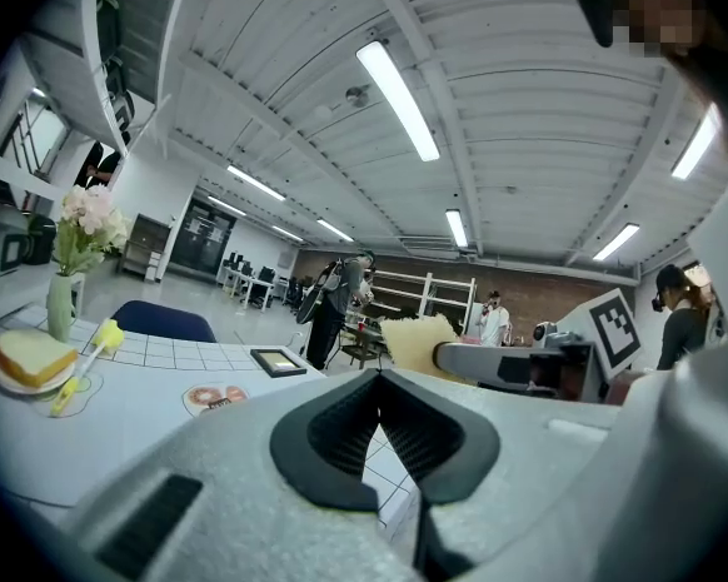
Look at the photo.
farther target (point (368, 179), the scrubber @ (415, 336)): point (368, 179)
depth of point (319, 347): 6.4 ft
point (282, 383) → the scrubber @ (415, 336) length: 1.4 ft
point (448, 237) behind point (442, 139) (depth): 7.2 ft
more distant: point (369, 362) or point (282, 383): point (369, 362)
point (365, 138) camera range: 6.4 ft
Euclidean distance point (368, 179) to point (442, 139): 4.7 ft
